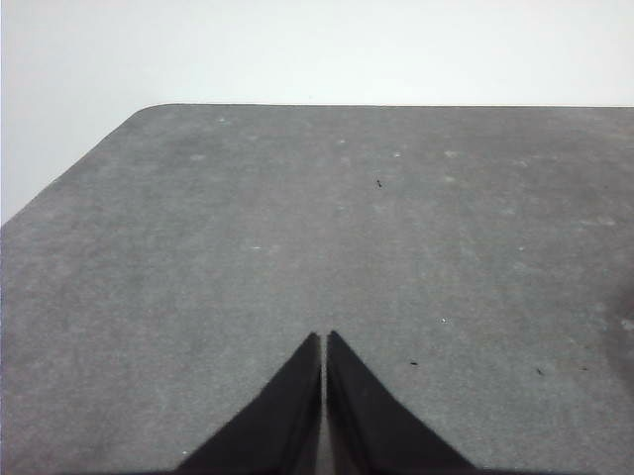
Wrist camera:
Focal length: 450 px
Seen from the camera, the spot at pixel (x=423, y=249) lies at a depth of 15 in.
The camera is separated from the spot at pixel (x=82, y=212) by 16 in.
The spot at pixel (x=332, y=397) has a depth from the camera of 4 in.
